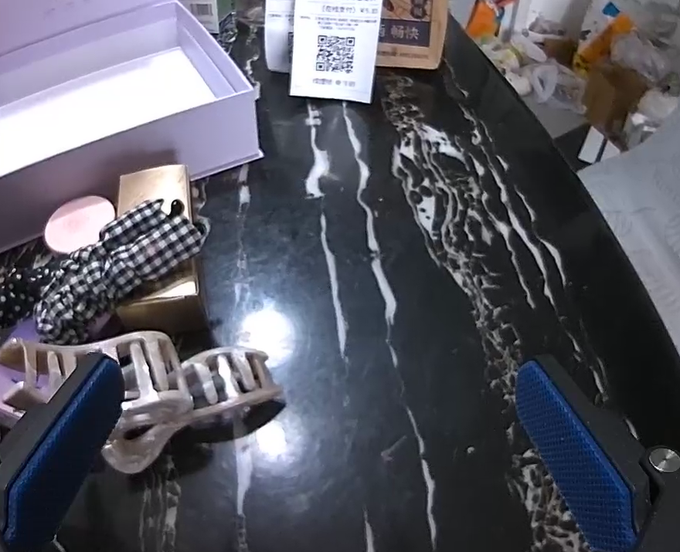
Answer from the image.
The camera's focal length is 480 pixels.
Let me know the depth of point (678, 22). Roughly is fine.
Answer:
151 centimetres
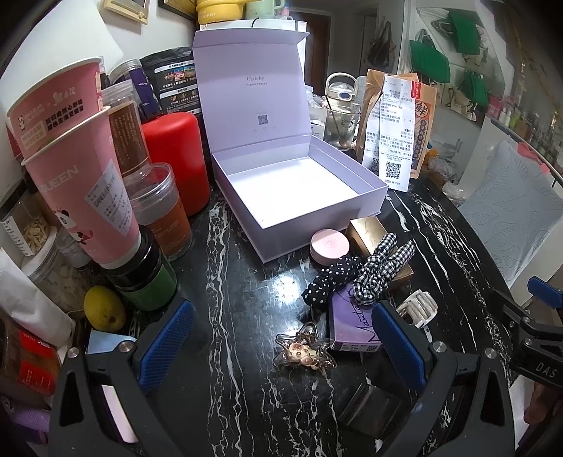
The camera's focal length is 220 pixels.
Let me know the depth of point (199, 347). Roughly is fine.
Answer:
20 centimetres
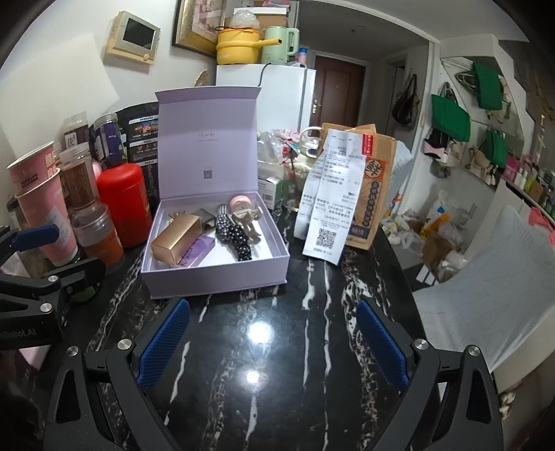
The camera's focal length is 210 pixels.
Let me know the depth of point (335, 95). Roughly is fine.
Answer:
310 centimetres
